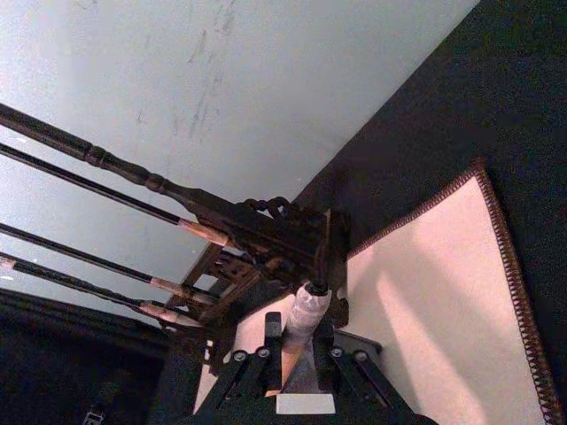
Q1. Roughly how far is the spot at (478,178) from the handle @ (306,314) in the actual scene in centimetres?
A1. 12.3 centimeters.

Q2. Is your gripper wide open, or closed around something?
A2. Closed around something

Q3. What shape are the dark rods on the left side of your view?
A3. Long and thin

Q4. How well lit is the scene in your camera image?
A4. Dim, with dark shadowy areas

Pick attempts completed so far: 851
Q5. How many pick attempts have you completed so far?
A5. I have completed 851 pick attempts so far.

